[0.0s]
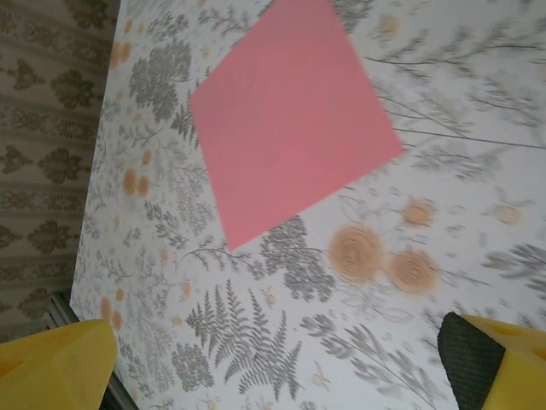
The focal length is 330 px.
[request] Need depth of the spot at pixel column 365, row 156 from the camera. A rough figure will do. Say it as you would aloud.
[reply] Twenty-four centimetres
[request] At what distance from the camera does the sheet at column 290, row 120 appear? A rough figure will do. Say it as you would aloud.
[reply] Twenty-nine centimetres
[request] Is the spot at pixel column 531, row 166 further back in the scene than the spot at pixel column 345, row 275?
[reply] No
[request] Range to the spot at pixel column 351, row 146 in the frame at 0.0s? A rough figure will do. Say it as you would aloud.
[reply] Twenty-five centimetres
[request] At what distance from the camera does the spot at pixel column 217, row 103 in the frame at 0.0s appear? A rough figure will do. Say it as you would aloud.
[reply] Thirty-five centimetres
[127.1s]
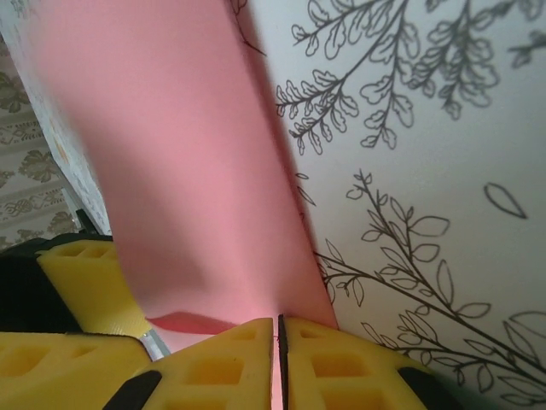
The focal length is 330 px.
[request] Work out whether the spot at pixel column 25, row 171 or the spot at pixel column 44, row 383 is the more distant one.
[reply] The spot at pixel column 25, row 171
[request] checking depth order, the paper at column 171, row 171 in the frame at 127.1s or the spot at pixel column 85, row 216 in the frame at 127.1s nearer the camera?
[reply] The paper at column 171, row 171 in the frame at 127.1s
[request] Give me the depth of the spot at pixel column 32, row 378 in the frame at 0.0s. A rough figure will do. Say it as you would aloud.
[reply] Six centimetres
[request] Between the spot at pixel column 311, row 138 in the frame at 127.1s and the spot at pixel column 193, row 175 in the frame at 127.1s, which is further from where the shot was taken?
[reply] The spot at pixel column 193, row 175 in the frame at 127.1s
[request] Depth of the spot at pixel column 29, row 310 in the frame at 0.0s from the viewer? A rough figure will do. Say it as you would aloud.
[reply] Sixty-five centimetres
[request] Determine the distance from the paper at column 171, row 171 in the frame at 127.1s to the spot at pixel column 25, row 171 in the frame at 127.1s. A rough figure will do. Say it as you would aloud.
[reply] Seventy-one centimetres
